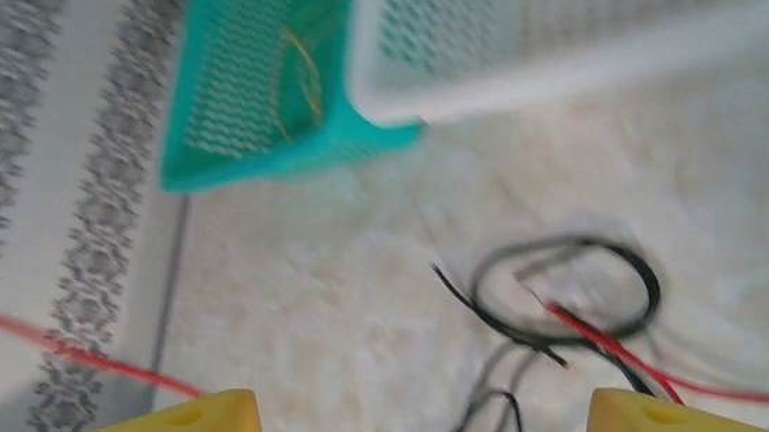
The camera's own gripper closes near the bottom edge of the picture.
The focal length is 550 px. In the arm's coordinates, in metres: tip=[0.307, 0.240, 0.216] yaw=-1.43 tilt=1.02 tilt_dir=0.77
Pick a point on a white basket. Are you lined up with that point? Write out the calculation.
White basket: pixel (496, 0)
Spot straight below the gripper: (754, 394)
Offset right in the picture ≈ -0.107 m
Offset up in the picture ≈ 0.255 m
Picture right, in the arm's axes = (cos(yaw), sin(yaw)) = (cos(-1.43), sin(-1.43)) = (0.140, -0.990)
Picture up, in the arm's axes = (-sin(yaw), cos(yaw)) = (0.990, 0.140)
Move = offset right × picture right + offset up × picture up = -0.107 × (0.140, -0.990) + 0.255 × (0.990, 0.140) = (0.237, 0.142) m
New position = tip + move = (0.307, 0.240) + (0.237, 0.142) = (0.544, 0.382) m
Distance to move = √(0.237² + 0.142²) = 0.276 m
Lined up (within 0.02 m)? 0.276 ≥ 0.02, so no
